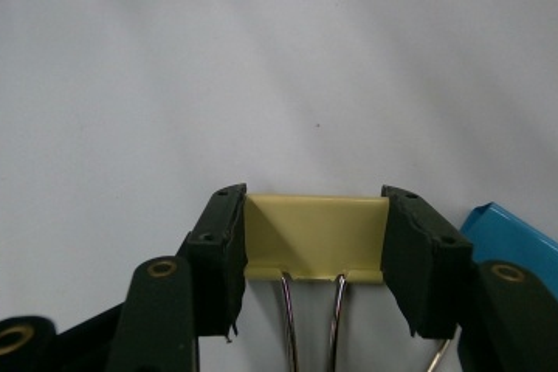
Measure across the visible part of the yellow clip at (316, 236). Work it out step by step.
Physical span: about 2.3 cm
Edges: (315, 280), (317, 197)
Span in the image = sqrt((317 - 315)^2 + (280 - 197)^2) = 83 px
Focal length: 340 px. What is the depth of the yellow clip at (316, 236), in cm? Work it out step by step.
Distance = focal length * physical span / span in the image = 340 * 2.3 / 83 = 9.4 cm
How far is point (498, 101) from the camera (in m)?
0.125
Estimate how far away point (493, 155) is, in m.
0.118
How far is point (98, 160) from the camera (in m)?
0.136
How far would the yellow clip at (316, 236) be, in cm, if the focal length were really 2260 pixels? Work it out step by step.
Distance = focal length * physical span / span in the image = 2260 * 2.3 / 83 = 62.6 cm
